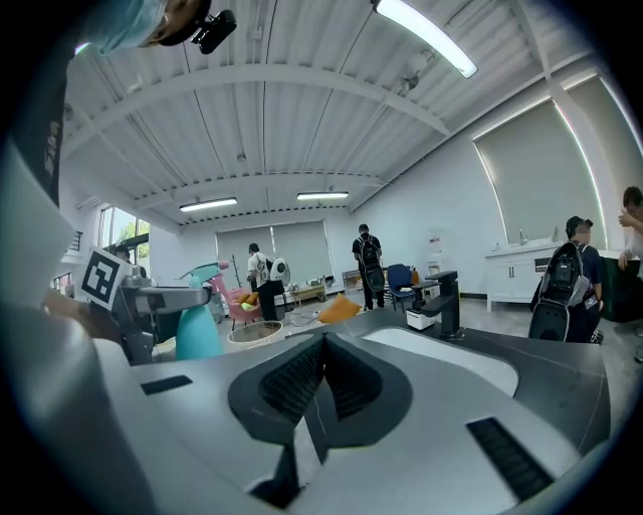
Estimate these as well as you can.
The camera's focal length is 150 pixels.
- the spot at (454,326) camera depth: 0.3 meters
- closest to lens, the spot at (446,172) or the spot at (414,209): the spot at (446,172)
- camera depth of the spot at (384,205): 3.7 meters
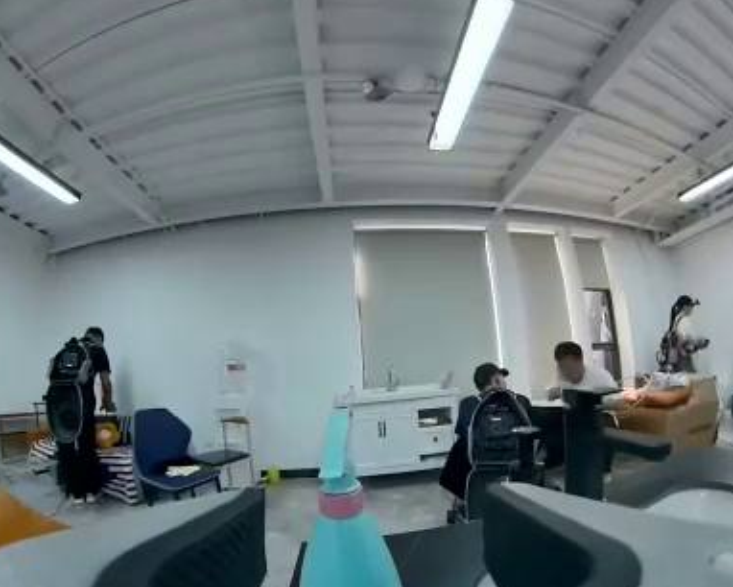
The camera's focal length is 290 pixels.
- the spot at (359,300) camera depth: 3.0 meters
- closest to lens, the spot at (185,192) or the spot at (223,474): the spot at (223,474)
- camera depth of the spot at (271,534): 1.4 meters
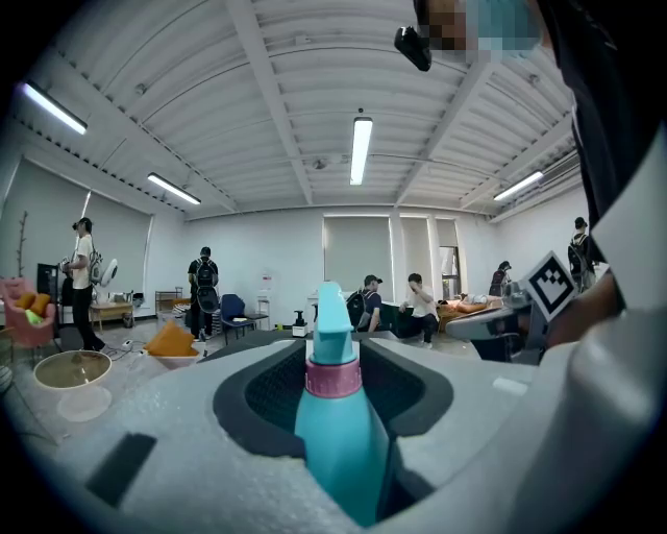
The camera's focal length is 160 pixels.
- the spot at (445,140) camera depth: 1.4 meters
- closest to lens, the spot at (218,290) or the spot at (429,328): the spot at (429,328)
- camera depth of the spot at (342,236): 3.5 meters
